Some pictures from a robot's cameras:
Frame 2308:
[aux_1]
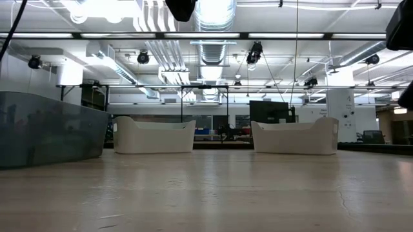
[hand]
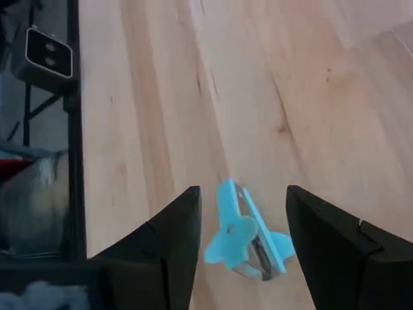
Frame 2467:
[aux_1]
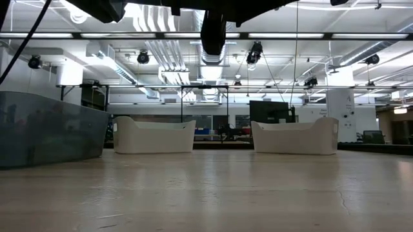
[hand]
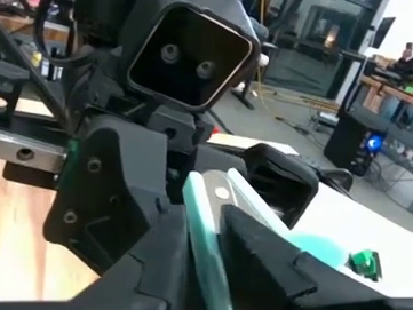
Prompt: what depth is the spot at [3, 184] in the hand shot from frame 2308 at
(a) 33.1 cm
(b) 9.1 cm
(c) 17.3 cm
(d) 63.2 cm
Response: (d) 63.2 cm

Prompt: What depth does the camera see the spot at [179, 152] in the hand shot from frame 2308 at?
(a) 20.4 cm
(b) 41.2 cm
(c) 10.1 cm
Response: (a) 20.4 cm

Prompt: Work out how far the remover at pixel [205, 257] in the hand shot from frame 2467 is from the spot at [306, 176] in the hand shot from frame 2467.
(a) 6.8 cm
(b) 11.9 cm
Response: (b) 11.9 cm

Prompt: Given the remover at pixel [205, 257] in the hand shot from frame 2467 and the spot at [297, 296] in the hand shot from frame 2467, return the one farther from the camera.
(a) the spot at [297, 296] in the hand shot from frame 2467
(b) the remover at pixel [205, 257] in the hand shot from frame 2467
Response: (b) the remover at pixel [205, 257] in the hand shot from frame 2467

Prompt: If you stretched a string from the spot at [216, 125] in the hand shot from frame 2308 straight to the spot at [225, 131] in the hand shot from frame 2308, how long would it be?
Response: 1.0 cm

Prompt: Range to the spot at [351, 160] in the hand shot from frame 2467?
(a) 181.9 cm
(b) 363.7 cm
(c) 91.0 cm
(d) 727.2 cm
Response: (b) 363.7 cm

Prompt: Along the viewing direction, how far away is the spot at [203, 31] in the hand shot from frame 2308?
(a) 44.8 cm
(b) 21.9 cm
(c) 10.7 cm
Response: (b) 21.9 cm

